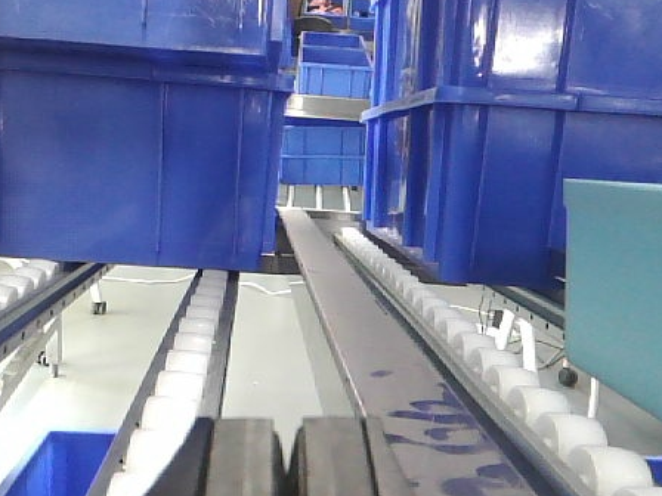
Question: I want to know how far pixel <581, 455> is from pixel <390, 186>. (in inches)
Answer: About 25.2 inches

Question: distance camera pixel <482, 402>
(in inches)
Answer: About 14.9 inches

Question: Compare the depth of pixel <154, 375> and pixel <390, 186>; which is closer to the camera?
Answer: Pixel <154, 375>

